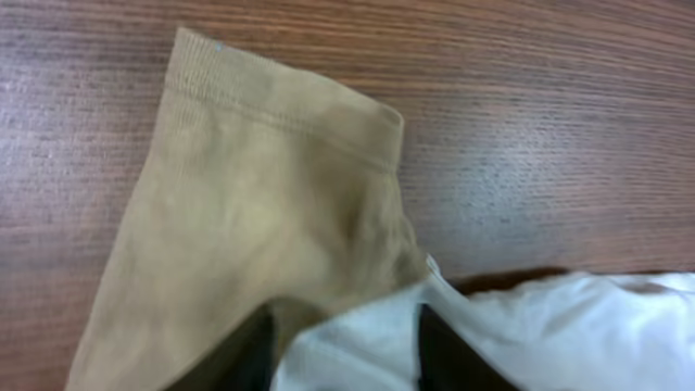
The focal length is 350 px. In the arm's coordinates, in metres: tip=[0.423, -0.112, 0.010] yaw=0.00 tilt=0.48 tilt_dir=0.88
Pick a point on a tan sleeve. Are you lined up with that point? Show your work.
Tan sleeve: at (264, 222)
Going straight down, the gripper lands at: (328, 299)
Error right in the image ≈ -0.019 m
Error up in the image ≈ 0.025 m
Image right, in the arm's axes = (cos(yaw), sin(yaw)) = (cos(0.00), sin(0.00)) = (1.000, 0.000)
Image up, in the arm's axes = (-sin(yaw), cos(yaw)) = (0.000, 1.000)
Move = error right × image right + error up × image up = -0.019 × (1.000, 0.000) + 0.025 × (0.000, 1.000) = (-0.019, 0.025) m
Goal = tip + move = (0.423, -0.112) + (-0.019, 0.025) = (0.404, -0.087) m
Length of the move = √((-0.019)² + 0.025²) = 0.031 m
Lined up (within 0.02 m)? 0.031 ≥ 0.02, so no
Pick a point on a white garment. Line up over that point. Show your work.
White garment: at (578, 331)
Going straight down, the gripper lands at: (328, 299)
Error right in the image ≈ 0.115 m
Error up in the image ≈ -0.030 m
Image right, in the arm's axes = (cos(yaw), sin(yaw)) = (cos(0.00), sin(0.00)) = (1.000, 0.000)
Image up, in the arm's axes = (-sin(yaw), cos(yaw)) = (0.000, 1.000)
Move = error right × image right + error up × image up = 0.115 × (1.000, 0.000) + (-0.030) × (0.000, 1.000) = (0.115, -0.030) m
Goal = tip + move = (0.423, -0.112) + (0.115, -0.030) = (0.538, -0.142) m
Length of the move = √(0.115² + (-0.030)²) = 0.119 m
Lined up before moving (within 0.02 m)? 0.119 ≥ 0.02, so no
